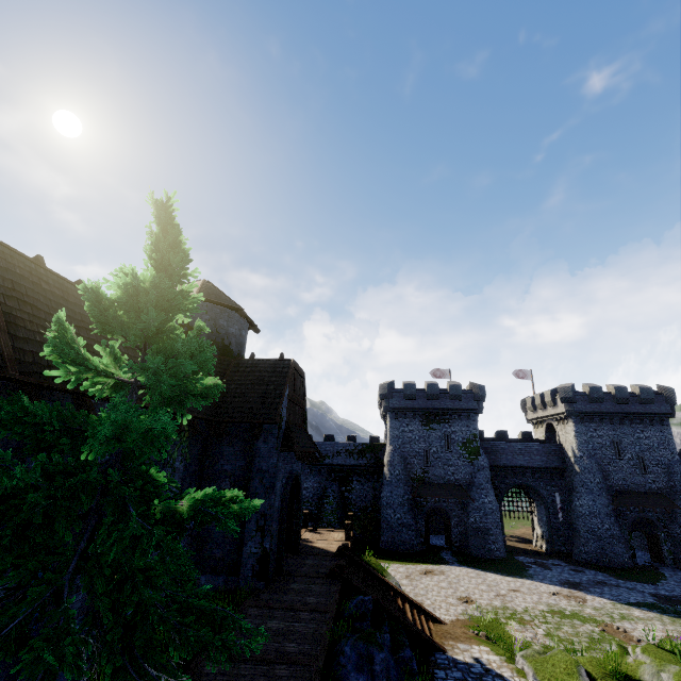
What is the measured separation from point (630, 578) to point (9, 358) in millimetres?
42448

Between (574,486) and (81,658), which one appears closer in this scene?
(81,658)

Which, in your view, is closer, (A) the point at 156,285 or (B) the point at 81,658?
(B) the point at 81,658

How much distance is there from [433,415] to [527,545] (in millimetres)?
19311

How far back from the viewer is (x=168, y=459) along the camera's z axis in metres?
11.2

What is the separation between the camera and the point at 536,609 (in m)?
21.1

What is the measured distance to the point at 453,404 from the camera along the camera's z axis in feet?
125

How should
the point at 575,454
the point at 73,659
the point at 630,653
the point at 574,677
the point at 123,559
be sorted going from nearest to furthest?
the point at 73,659 → the point at 123,559 → the point at 574,677 → the point at 630,653 → the point at 575,454

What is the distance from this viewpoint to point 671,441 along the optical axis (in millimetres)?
35656

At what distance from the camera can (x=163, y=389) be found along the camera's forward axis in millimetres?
5543

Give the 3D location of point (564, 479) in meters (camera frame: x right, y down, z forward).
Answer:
(25.20, 15.62, 38.31)

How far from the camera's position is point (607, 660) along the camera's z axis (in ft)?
36.9

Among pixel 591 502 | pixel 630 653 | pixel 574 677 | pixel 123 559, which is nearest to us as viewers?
pixel 123 559

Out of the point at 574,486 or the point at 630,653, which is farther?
the point at 574,486

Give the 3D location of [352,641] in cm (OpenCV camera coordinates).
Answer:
(31, 760, 861)

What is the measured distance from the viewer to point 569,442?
3756cm

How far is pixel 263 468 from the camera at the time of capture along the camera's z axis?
13.6 metres

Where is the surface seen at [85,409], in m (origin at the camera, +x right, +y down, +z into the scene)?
(-5.64, 1.52, 7.54)

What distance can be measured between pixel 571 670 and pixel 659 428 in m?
36.7

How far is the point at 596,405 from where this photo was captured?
36.9 metres

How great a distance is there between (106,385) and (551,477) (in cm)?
4529

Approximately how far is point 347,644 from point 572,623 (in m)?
19.2

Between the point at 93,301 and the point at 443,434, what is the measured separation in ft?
123
